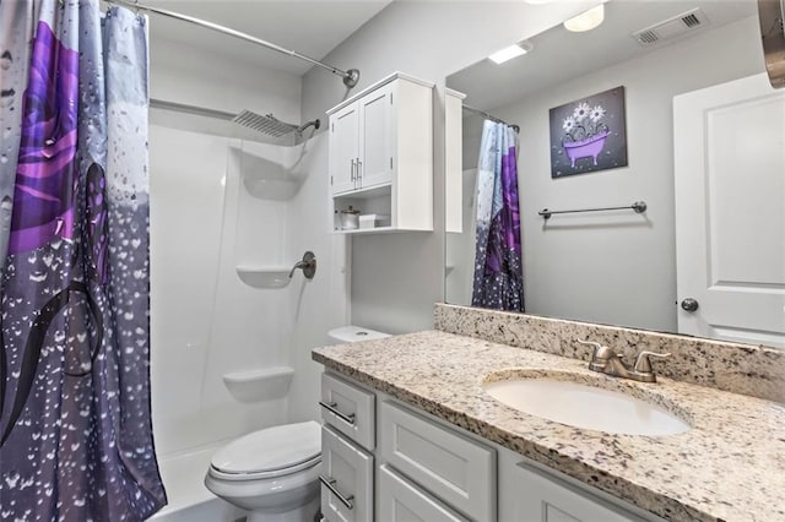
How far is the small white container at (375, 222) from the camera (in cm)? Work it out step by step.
Opposite edges: (358, 221), (389, 221)
Real span ≈ 13.0 cm
Span in pixels = 389 - 358 = 31 px
Focal length ≈ 390 px
Depth = focal length × real span / span in pixels = 390 × 13.0 / 31 = 163.5 cm
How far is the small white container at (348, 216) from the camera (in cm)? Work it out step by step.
Opposite edges: (350, 205), (350, 229)
Real span ≈ 11.2 cm
Span in pixels = 229 - 205 = 24 px
Depth = focal length × real span / span in pixels = 390 × 11.2 / 24 = 182.0 cm
